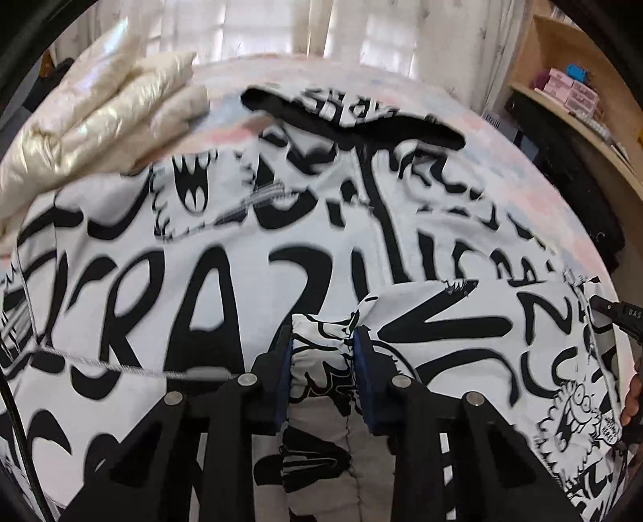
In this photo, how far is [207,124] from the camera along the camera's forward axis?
273mm

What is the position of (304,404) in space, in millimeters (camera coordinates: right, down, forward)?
(-8, 66, 106)

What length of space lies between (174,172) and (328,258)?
5.83 inches

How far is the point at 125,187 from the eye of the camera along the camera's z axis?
14.6 centimetres

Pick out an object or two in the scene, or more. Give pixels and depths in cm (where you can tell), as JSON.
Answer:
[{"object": "garment", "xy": [193, 289], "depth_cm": 13.5}, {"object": "cream quilt", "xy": [93, 121]}]

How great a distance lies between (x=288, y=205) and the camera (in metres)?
0.187

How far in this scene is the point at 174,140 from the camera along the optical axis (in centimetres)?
24.1

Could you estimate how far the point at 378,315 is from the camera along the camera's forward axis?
142 mm

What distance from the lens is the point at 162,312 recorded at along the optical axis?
121mm

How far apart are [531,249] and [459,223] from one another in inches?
4.87

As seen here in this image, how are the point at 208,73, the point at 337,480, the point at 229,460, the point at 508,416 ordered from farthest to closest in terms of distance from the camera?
the point at 208,73 > the point at 508,416 > the point at 337,480 > the point at 229,460

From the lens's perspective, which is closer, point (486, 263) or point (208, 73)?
point (486, 263)

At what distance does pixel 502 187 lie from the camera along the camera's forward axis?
30.3 cm

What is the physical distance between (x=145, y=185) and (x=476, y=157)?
481 millimetres

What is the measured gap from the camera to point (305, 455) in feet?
0.305

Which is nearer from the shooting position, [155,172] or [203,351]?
[203,351]

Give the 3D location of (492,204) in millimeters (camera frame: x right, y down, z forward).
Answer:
(211, -79, 244)

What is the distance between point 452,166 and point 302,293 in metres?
0.248
